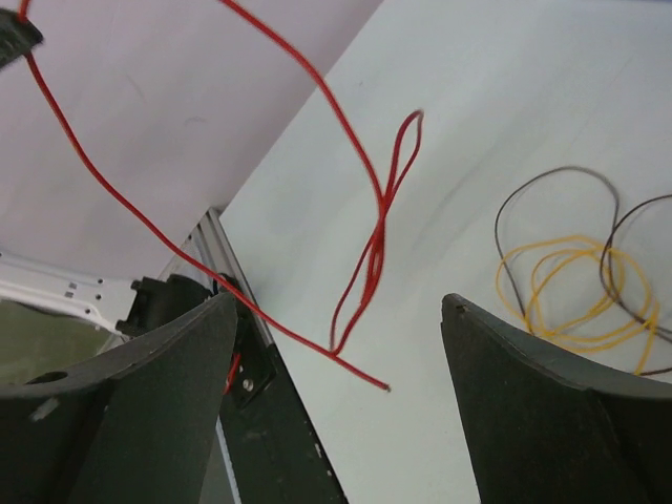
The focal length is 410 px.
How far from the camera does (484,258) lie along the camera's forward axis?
366 millimetres

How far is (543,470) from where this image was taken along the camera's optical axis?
0.07 meters

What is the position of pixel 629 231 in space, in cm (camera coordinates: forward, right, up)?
(29.8, 21.2, 1.7)

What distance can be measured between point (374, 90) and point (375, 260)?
26.8 centimetres

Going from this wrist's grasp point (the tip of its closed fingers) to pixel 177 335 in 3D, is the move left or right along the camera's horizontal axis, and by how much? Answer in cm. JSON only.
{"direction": "left", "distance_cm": 3.9}

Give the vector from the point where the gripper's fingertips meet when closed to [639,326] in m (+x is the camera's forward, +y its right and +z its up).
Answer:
(0.123, 0.202, -0.031)

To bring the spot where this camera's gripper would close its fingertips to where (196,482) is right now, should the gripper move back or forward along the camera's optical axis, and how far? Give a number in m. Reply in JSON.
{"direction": "back", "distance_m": 0.042}

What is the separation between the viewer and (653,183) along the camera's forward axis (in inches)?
11.80

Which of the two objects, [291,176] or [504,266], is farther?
[291,176]

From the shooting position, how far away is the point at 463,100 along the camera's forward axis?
45.7cm

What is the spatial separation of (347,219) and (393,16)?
0.34m

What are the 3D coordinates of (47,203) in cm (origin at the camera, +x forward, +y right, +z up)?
(65.0, -46.9, 8.2)

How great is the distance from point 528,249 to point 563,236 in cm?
2.8

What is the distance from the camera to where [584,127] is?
13.83 inches

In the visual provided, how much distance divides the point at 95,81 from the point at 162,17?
0.13m

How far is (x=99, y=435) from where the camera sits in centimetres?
6.5

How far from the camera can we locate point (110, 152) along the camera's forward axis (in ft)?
2.13

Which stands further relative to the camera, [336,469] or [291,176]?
[291,176]

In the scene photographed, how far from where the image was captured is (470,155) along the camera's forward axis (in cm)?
42.0

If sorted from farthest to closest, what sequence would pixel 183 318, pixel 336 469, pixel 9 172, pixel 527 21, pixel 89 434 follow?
pixel 9 172 → pixel 527 21 → pixel 336 469 → pixel 183 318 → pixel 89 434

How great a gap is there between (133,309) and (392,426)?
0.30 metres

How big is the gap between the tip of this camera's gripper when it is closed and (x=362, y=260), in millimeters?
315

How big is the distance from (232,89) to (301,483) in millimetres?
587

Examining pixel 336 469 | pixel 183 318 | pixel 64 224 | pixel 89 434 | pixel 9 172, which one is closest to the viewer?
pixel 89 434

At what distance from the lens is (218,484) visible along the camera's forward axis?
1.579 feet

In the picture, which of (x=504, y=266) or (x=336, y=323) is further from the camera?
(x=336, y=323)

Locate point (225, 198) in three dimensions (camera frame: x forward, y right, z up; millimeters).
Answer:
(781, -220, 106)
